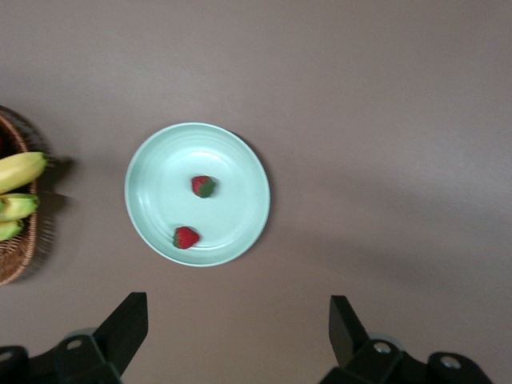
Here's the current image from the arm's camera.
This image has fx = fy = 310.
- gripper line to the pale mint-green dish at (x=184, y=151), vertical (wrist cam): up by 10 centimeters
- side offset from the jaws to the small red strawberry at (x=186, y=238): left by 9 centimeters
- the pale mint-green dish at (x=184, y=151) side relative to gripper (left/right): left
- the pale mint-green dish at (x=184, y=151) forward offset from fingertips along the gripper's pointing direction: 27 centimeters
